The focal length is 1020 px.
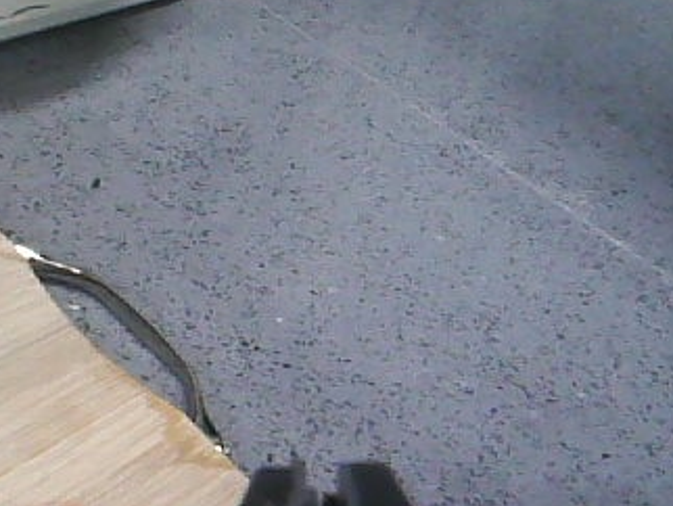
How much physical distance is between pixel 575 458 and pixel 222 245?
0.147 meters

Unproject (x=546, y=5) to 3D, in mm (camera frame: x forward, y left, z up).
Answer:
(580, -117, 137)

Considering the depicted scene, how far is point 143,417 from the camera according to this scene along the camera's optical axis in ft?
0.975

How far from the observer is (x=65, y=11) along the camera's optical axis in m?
0.452

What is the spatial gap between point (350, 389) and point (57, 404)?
9.8 cm

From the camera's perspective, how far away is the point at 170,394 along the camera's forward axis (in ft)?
1.053

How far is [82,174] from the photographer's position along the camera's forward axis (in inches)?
15.55

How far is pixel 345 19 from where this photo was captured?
0.524 metres

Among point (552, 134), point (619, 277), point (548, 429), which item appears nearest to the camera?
point (548, 429)

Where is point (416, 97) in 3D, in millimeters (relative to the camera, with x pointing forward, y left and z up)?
(485, -38, 73)

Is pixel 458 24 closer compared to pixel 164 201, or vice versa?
pixel 164 201

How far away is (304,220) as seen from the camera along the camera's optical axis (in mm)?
402

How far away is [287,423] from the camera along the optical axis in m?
0.327

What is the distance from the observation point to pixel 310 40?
1.645ft

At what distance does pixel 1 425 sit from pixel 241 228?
0.133 m

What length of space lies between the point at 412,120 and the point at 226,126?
0.088 m

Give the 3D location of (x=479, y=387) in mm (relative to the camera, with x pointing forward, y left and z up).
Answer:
(356, -50, -47)

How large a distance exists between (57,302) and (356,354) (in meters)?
0.103

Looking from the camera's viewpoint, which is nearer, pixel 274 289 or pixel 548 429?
pixel 548 429

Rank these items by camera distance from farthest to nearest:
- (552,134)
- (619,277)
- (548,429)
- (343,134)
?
(552,134), (343,134), (619,277), (548,429)

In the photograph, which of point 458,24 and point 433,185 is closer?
point 433,185

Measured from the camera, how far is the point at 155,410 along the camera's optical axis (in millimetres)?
299

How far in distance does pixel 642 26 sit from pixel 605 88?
8.1cm
